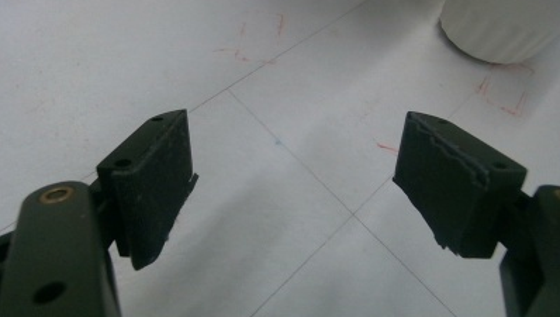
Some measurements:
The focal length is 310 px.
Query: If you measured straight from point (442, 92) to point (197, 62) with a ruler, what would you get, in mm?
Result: 143 millimeters
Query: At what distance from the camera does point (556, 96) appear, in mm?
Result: 185 millimeters
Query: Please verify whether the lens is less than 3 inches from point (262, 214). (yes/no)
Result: no
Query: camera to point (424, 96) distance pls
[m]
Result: 0.178 meters
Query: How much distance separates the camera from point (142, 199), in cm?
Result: 7.5 centimeters
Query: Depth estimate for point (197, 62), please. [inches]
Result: 6.8 inches
